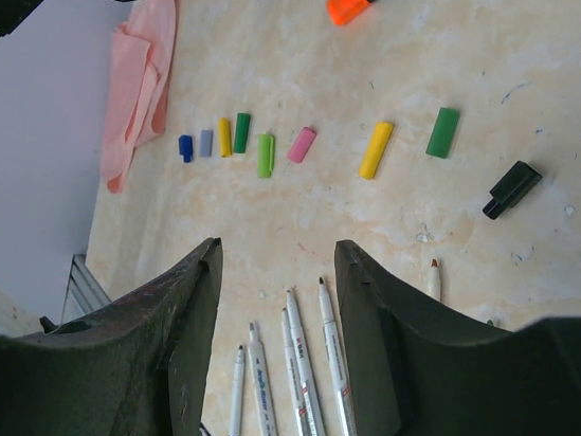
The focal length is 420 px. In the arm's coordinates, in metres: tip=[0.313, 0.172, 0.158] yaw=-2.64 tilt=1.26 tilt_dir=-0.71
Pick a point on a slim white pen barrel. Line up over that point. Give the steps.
Slim white pen barrel: at (238, 380)
Spot straight below the gripper: (464, 259)
Offset right in the image ≈ -0.224 m
Offset up in the image ≈ -0.102 m
Image right, in the arm's axes = (cos(yaw), sin(yaw)) = (cos(-2.64), sin(-2.64)) = (-0.877, -0.481)
Image up, in the arm's axes = (-sin(yaw), cos(yaw)) = (0.481, -0.877)
Move = offset right * image right + offset up * image up = -0.224 * (-0.877, -0.481) + (-0.102) * (0.481, -0.877) = (0.147, 0.197) m
Target = tip + move = (0.313, 0.172) + (0.147, 0.197) = (0.460, 0.369) m
Distance to move = sqrt(0.147^2 + 0.197^2) = 0.246 m
Already lined up (within 0.02 m)? 0.246 >= 0.02, so no
